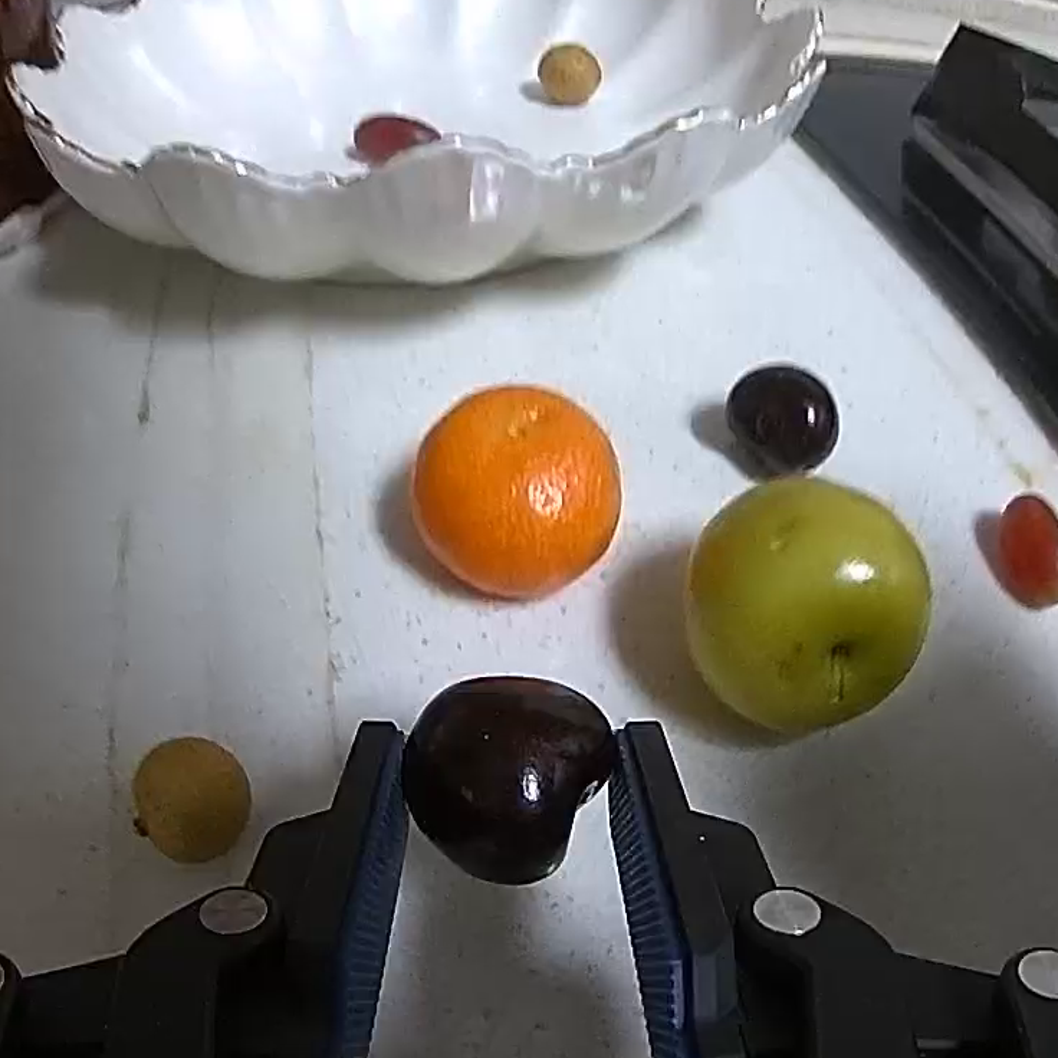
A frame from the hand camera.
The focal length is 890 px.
Vertically in the frame, which direction is the dark glossy plum from the green apple: down or up? Down
relative to the camera, is the white scalloped bowl at <288, 219> farther or closer than the dark glossy plum? Farther
Can you tell me if the dark glossy plum is right or left of the green apple in this shot? Left
Horizontally in the photo, is the path from the dark glossy plum to the white scalloped bowl at <288, 219> to the right or to the left? Left
For the tan longan to end up at the dark glossy plum, does it shift right or left? Right
